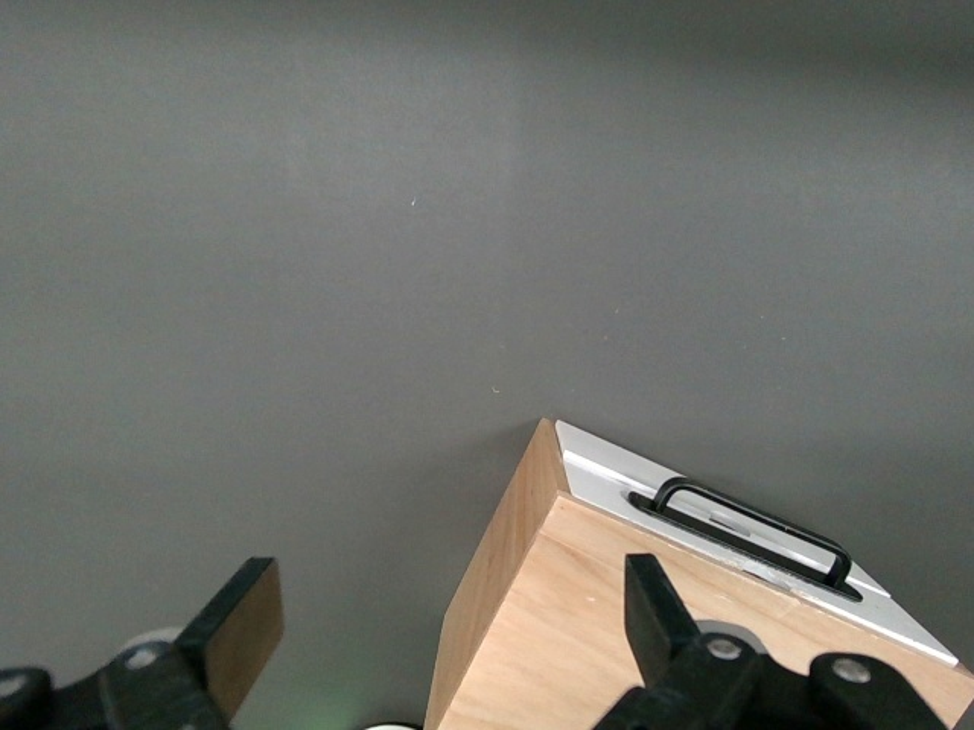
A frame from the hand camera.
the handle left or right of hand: right
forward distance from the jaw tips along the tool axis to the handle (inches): 11.4
